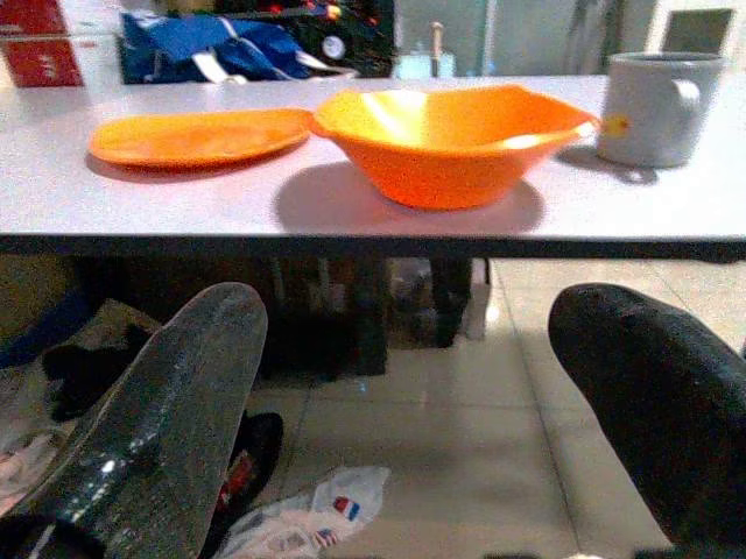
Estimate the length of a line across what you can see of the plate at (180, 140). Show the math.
True size ≈ 20.5 cm
Opposite edges: (90, 144), (307, 135)
Apparent size = √((307 − 90)² + (144 − 135)²) = 217 px
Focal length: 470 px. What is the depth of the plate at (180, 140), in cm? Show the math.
Distance = focal length × true size ÷ apparent size = 470 × 20.5 ÷ 217 = 44.4 cm
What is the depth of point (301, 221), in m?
0.306
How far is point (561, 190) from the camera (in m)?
0.341
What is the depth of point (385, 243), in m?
0.282
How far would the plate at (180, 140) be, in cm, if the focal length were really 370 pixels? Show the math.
Distance = focal length × true size ÷ apparent size = 370 × 20.5 ÷ 217 = 35.0 cm
